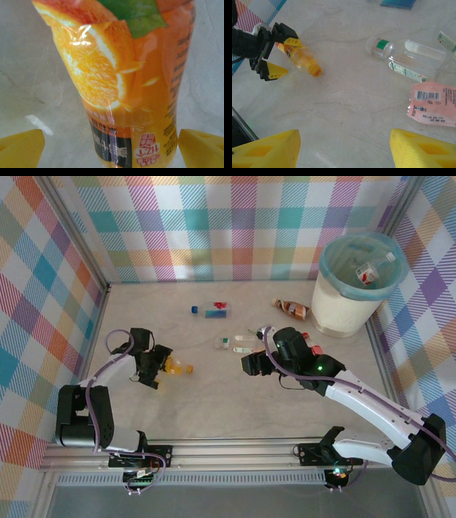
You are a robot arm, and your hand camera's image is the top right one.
Q1. How big is the sideways gap from the hand to the pink-labelled bottle seen at 433,108, and which way?
A1. Estimate: 13.3 cm right.

Q2. How much further along its pointing direction must the tool tip go to reach the level of the pink-labelled bottle seen at 433,108?
A2. Approximately 9.8 cm.

